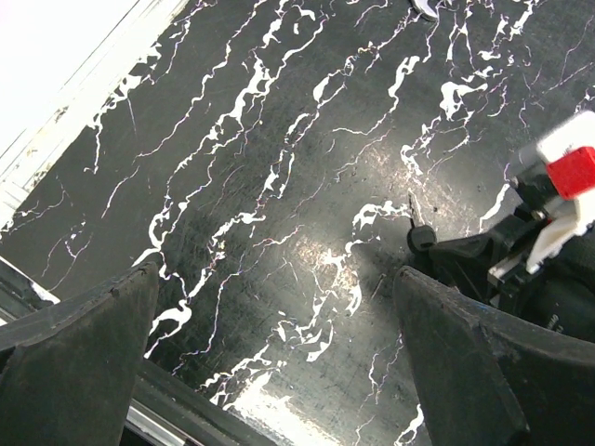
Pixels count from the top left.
Judging from the image, how far is point [531, 60] from point [275, 257] (cm)? Number only. -> 33.0
nearer the camera? point [244, 229] or point [531, 60] -> point [244, 229]
Point [416, 80] closer than point [107, 325]? -> no
